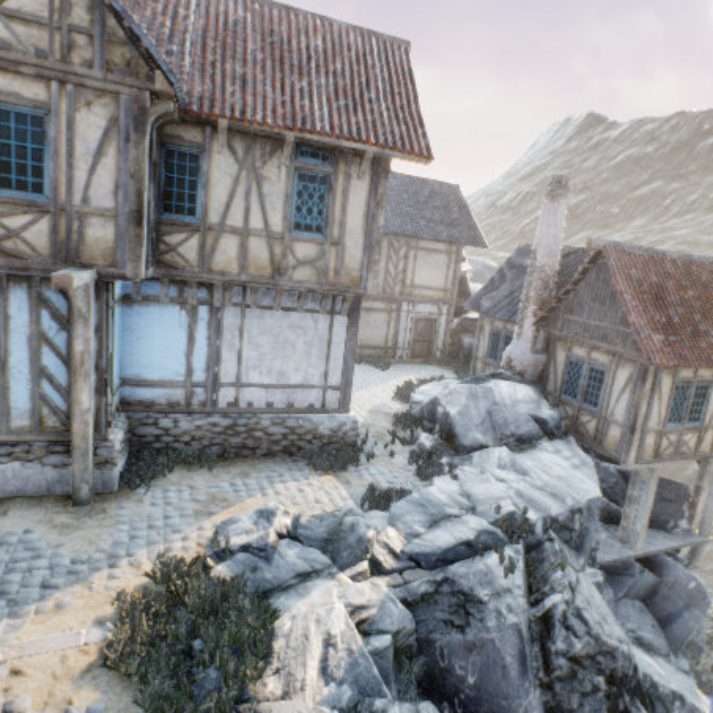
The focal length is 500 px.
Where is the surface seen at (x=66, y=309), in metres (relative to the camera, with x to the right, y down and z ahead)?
(-4.84, -0.81, 9.00)

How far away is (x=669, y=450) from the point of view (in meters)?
13.9

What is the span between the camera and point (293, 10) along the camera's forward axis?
11.4 metres

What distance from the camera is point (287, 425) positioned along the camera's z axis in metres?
11.9

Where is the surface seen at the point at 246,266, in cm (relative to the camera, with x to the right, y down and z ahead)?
(-219, -184, 1050)

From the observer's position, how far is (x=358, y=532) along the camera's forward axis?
8.22 meters

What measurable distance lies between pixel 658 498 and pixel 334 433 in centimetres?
1213

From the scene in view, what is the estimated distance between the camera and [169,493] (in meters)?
9.95

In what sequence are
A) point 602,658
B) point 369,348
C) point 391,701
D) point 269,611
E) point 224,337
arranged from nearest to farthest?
point 391,701, point 269,611, point 602,658, point 224,337, point 369,348

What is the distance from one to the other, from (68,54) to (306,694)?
9.45 metres

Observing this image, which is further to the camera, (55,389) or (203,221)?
(203,221)

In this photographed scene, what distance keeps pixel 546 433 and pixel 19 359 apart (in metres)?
12.6

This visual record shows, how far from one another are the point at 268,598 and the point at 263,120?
26.8ft

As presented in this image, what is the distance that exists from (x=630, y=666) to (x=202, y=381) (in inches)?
419

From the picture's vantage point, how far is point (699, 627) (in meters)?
15.3

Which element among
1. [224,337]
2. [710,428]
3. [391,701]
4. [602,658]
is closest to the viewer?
[391,701]

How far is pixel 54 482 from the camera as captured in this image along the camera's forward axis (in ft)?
31.3

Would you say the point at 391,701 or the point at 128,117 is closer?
the point at 391,701

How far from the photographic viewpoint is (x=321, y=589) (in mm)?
7140

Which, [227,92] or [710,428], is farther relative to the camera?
[710,428]

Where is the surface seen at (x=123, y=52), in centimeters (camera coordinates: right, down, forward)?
(-359, -475, 820)

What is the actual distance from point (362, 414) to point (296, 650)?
978 cm

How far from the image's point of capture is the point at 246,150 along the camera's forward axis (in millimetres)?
9970
